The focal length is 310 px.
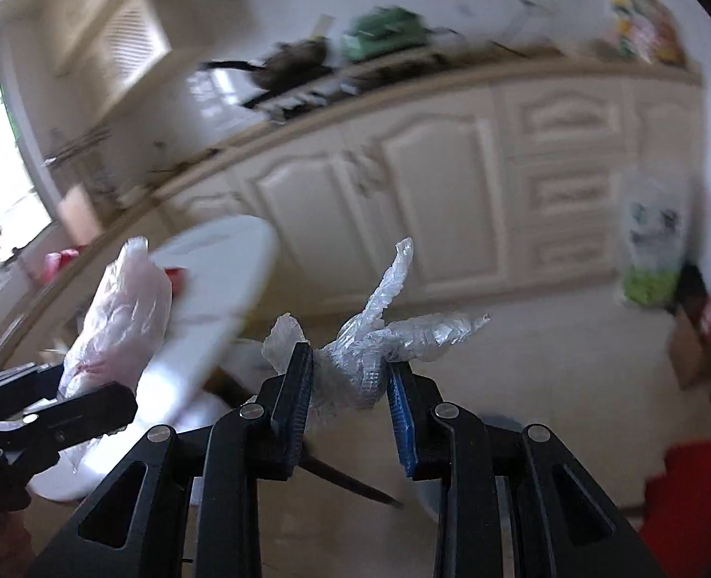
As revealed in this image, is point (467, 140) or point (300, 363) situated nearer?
point (300, 363)

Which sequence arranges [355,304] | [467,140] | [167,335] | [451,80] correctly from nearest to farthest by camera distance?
[167,335]
[451,80]
[467,140]
[355,304]

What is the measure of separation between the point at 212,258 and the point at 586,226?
39.09 inches

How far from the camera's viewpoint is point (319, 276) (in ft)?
3.60

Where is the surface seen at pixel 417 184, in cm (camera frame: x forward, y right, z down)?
(79.9, 16.9, -28.2)

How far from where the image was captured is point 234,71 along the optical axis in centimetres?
111.2

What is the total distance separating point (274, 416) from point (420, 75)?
3.002 ft

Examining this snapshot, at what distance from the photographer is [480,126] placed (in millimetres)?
651

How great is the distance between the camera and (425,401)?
0.09 m

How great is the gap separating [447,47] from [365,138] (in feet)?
1.65

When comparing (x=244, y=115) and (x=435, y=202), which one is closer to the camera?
(x=435, y=202)

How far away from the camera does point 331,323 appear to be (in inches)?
49.56

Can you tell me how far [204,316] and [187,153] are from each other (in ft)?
5.18

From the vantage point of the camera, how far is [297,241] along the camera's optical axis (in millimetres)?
1006

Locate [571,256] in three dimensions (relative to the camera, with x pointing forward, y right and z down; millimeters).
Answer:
(831, 709, -96)

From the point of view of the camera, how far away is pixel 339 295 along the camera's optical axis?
1142mm

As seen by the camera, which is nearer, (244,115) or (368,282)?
(368,282)

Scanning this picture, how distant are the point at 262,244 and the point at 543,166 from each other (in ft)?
2.45

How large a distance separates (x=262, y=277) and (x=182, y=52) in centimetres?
135.2

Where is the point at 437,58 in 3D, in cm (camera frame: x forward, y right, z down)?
(73.2, 25.8, -70.0)

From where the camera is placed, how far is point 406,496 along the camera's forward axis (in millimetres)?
673

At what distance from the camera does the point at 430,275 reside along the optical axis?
1002 millimetres

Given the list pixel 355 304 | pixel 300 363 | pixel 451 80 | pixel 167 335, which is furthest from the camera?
pixel 355 304
